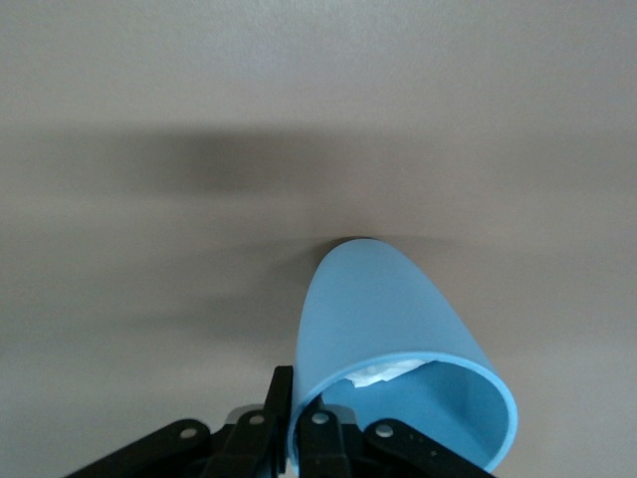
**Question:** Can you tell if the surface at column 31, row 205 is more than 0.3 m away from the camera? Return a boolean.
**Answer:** False

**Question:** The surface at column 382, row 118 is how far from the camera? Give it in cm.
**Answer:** 18.7 cm from the camera.

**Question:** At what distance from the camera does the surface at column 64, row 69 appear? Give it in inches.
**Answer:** 6.4 in or so.

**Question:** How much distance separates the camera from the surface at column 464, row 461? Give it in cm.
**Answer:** Estimated at 9.6 cm.

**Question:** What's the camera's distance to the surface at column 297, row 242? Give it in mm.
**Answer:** Close to 211 mm.

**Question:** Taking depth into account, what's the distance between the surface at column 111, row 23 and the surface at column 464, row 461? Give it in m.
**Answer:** Estimated: 0.199 m.

